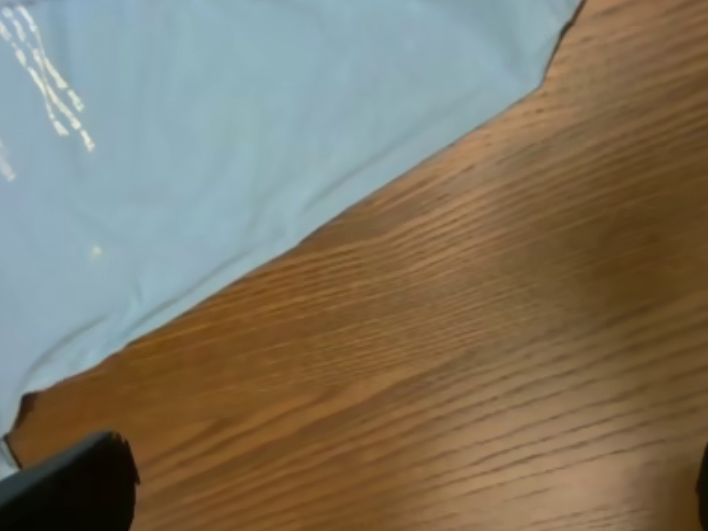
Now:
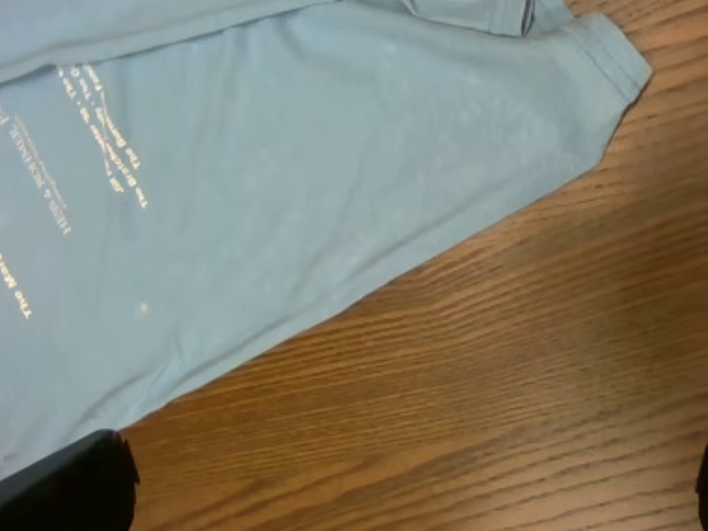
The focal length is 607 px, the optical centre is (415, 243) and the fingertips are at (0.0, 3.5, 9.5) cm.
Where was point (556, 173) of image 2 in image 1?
[498, 98]
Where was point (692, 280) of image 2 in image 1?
[628, 198]
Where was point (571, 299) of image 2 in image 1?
[515, 222]
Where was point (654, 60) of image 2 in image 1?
out of view
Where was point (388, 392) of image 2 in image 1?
[344, 323]
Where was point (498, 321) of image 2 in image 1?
[447, 248]
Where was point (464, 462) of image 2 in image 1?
[420, 387]
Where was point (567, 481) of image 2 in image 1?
[519, 398]
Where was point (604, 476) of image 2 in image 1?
[554, 390]
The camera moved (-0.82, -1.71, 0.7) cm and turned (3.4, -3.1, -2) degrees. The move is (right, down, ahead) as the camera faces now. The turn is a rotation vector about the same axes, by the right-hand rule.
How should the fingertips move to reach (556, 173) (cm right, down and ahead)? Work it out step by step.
Same point in image 1: (498, 98)
Lens distortion: small
Without the rotation = (498, 98) rotated by (-3.4, 3.1, 2) degrees = (535, 138)
Shift in y = 138 - 173 = -35 px
Pixels from centre = 138 - 243 = -105 px
Depth = (focal length * move down - pixels from centre * move ahead) / shift = (607 * (-1.71) - (-105) * 0.7) / (-35) = (-1037.97 - (-73.5)) / (-35) = -964.47 / (-35) = 27.6 cm
Right of the camera = (x - centre x) * depth / focal length = (556 - 415) * 27.6 / 607 = 6.4 cm
Down from the camera = (y - centre y) * depth / focal length = (173 - 243) * 27.6 / 607 = -3.2 cm
From the fingertips = (right, down, depth) - fingertips = (6.4, -3.2, 27.6) - (0.0, 3.5, 9.5) = (6.4, -6.7, 18.1) cm
Between the fingers? no
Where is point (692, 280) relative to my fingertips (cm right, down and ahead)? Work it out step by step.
Same point in image 1: (628, 198)
Lens distortion: small
Without the rotation = (628, 198) rotated by (-3.4, 3.1, 2) degrees = (666, 242)
Shift in y = 242 - 280 = -38 px
Pixels from centre = 242 - 243 = -1 px
Depth = (focal length * move down - pixels from centre * move ahead) / shift = (607 * (-1.71) - (-1) * 0.7) / (-38) = (-1037.97 - (-0.7)) / (-38) = -1037.27 / (-38) = 27.3 cm
Right of the camera = (x - centre x) * depth / focal length = (692 - 415) * 27.3 / 607 = 12.5 cm
Down from the camera = (y - centre y) * depth / focal length = (280 - 243) * 27.3 / 607 = 1.7 cm
From the fingertips = (right, down, depth) - fingertips = (12.5, 1.7, 27.3) - (0.0, 3.5, 9.5) = (12.5, -1.8, 17.8) cm
Between the fingers? no
